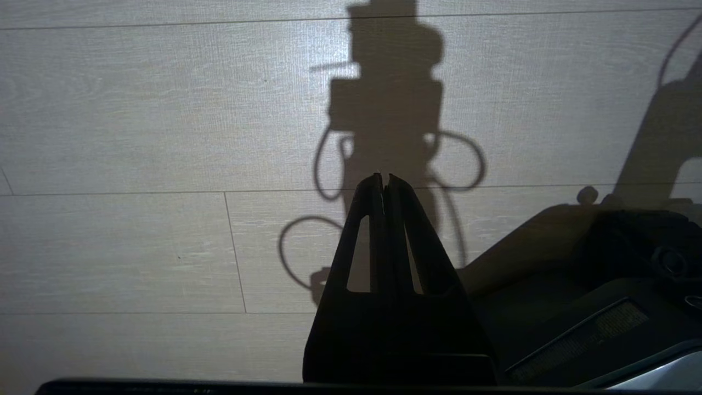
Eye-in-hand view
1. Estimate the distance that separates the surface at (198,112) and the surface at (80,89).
Measured point to point, the surface at (198,112) and the surface at (80,89) are 5.6 inches apart.
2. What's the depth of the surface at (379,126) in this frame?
The camera is separated from the surface at (379,126) by 16.8 inches.
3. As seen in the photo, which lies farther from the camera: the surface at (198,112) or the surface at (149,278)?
In terms of distance to the camera, between the surface at (198,112) and the surface at (149,278) the larger belongs to the surface at (149,278).
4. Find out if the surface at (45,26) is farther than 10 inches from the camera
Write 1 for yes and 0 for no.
1
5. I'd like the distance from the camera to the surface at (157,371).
In this image, the depth of the surface at (157,371) is roughly 23.5 inches.
